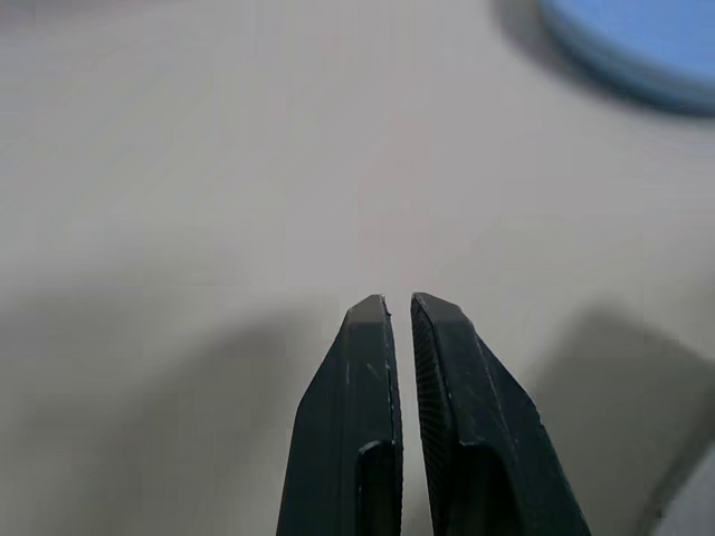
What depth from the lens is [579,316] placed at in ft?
0.549

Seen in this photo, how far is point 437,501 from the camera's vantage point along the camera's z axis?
0.227 ft

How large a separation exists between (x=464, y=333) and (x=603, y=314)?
0.395ft

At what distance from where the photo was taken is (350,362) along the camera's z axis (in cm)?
7.1

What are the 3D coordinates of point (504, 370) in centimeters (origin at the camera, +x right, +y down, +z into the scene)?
(2.3, 1.6, 7.0)

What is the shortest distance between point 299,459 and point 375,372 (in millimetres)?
17

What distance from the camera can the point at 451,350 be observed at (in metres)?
0.072

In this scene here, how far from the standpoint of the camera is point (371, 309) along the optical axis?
0.281 feet

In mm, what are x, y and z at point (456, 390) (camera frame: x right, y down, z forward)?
(15, 18, 65)

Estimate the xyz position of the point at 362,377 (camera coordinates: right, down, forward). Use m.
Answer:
(0.001, 0.017, 0.068)

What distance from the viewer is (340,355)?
73 millimetres

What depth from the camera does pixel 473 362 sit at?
70 mm

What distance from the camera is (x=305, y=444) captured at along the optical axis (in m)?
0.061

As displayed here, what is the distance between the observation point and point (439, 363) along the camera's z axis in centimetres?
7.0
